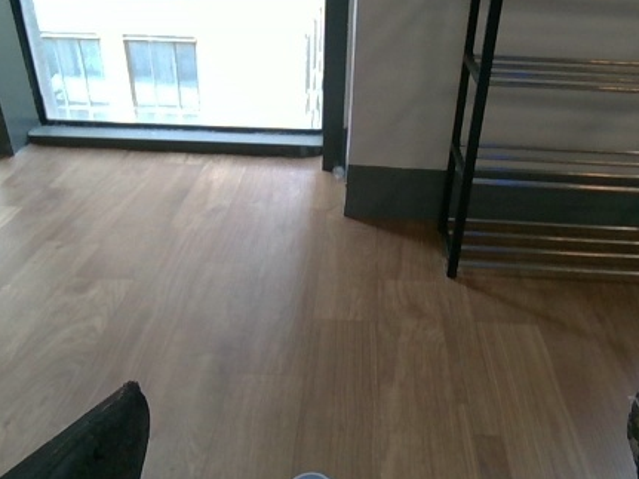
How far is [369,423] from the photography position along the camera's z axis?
0.73 meters

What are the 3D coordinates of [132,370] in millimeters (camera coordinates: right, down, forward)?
(-262, 183, 822)

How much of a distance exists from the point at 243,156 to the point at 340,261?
2.044 feet

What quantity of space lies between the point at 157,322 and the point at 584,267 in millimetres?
755

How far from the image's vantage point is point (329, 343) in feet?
2.86

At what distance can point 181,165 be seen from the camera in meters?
1.54

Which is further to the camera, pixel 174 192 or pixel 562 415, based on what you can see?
pixel 174 192

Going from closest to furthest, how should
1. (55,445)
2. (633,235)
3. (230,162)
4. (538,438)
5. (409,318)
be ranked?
(55,445)
(538,438)
(409,318)
(633,235)
(230,162)

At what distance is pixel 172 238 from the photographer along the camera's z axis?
1.18m

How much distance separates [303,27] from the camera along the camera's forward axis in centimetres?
164.5

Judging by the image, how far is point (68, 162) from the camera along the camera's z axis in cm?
156.5

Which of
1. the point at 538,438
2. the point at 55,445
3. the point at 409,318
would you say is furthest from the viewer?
the point at 409,318

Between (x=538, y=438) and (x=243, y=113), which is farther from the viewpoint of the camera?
(x=243, y=113)

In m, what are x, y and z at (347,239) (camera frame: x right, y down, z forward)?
(0.056, 0.001, 1.171)

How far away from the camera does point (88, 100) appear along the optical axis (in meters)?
1.80

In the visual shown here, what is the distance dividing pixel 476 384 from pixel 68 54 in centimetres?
151.6

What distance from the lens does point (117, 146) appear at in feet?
5.44

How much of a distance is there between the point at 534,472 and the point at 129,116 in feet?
5.08

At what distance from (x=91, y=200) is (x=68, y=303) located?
1.413 feet

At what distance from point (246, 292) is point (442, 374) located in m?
0.36

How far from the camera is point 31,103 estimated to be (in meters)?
1.69

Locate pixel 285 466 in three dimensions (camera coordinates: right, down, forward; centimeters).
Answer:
(-4.0, 26.4, 67.3)

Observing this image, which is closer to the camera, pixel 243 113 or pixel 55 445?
pixel 55 445
